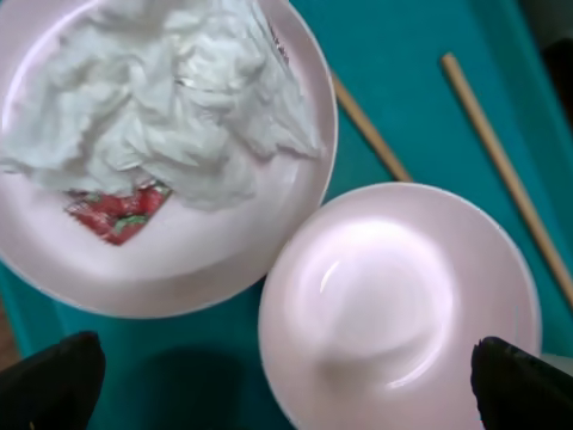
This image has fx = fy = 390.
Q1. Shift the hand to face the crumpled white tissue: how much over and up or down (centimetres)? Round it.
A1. 5 to the left, 5 up

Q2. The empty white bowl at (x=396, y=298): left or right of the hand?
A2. right

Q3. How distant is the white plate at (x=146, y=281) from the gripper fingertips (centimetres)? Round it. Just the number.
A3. 13

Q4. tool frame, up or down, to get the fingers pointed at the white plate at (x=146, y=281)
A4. down

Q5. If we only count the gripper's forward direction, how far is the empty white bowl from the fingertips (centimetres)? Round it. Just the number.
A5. 9

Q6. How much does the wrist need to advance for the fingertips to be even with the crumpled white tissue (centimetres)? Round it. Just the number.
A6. 9

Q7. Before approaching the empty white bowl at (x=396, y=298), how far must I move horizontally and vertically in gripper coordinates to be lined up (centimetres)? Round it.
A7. 6 to the right, 5 down

